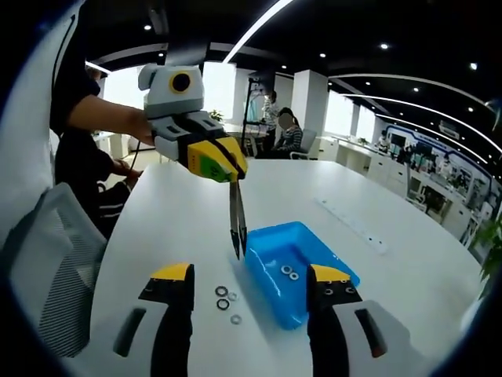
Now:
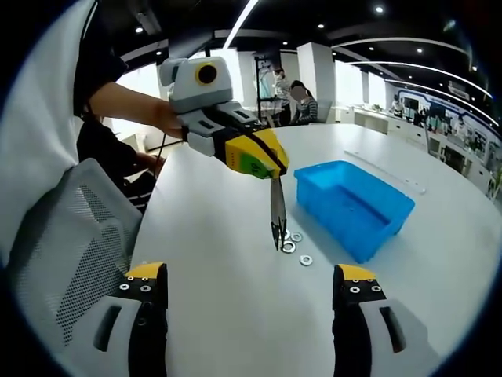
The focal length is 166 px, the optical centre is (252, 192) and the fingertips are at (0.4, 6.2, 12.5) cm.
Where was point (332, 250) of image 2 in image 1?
[263, 313]
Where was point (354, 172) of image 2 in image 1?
[307, 236]
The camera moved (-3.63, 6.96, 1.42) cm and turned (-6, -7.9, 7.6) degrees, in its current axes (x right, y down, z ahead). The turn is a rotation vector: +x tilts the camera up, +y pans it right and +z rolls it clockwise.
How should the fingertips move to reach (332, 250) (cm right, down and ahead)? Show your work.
Match in image 1: (263, 313)
Lens distortion: too large to triangulate
Depth: about 17.7 cm
Right of the camera: about 9.9 cm
Down from the camera: about 7.1 cm
Offset = (right, down, depth) - fingertips = (9.9, 7.1, 17.7) - (0.4, 6.2, 12.5) = (9.5, 0.9, 5.2) cm
Is that point where the fingertips would close? no
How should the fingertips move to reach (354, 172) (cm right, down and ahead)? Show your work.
Match in image 1: (307, 236)
Lens distortion: too large to triangulate
Depth: about 25.5 cm
Right of the camera: about 18.4 cm
Down from the camera: about -3.5 cm
Offset = (right, down, depth) - fingertips = (18.4, -3.5, 25.5) - (0.4, 6.2, 12.5) = (18.0, -9.7, 13.0) cm
Is that point where the fingertips would close? no
